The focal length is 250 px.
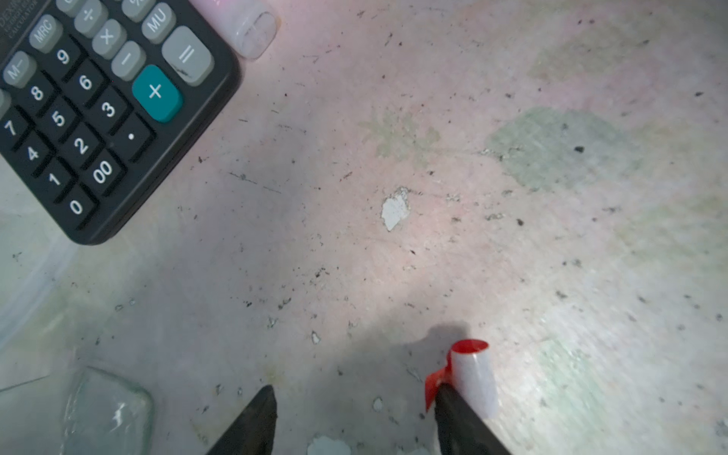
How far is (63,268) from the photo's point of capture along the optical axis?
139 millimetres

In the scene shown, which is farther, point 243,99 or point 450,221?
point 243,99

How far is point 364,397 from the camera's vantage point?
0.10 metres

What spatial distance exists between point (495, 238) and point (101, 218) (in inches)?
6.97

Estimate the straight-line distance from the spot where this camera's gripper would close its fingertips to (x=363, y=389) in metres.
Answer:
0.01

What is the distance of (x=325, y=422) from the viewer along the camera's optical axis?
10.6 centimetres

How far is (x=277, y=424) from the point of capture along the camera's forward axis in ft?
0.36

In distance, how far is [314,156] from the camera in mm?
116

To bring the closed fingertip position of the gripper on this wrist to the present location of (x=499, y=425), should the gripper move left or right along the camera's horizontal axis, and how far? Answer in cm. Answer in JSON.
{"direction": "right", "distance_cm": 5.3}

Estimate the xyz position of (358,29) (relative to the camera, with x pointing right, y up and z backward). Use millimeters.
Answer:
(1, 91, -116)

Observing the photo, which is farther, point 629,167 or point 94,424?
point 94,424

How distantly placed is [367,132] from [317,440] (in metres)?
0.12

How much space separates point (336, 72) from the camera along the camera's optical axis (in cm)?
11.6

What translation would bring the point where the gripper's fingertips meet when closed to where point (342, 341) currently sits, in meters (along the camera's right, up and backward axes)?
(-0.006, 0.012, -0.012)

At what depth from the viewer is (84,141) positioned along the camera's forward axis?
0.12 m

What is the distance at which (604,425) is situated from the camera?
0.09 meters

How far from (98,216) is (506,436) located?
0.20m

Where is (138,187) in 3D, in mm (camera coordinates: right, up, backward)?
(-102, 25, -120)

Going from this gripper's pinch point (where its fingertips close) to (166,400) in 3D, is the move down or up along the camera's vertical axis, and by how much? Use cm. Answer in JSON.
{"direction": "down", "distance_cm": 2.0}

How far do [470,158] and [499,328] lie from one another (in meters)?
0.06

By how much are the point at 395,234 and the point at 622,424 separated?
0.325 feet

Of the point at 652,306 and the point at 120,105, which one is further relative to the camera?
the point at 120,105

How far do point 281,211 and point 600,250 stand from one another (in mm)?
126

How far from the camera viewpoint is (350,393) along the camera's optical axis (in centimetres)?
10.5

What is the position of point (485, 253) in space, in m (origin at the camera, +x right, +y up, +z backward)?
(0.050, -0.003, -0.099)
